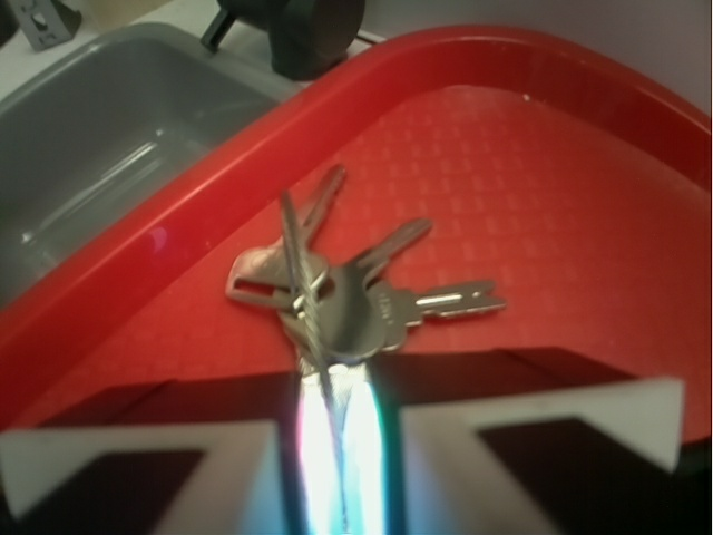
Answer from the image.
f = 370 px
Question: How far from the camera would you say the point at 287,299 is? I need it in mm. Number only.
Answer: 92

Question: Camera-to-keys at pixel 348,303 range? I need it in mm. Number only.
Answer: 90

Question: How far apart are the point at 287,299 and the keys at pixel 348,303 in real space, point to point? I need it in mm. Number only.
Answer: 15

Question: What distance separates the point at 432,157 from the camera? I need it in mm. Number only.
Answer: 119

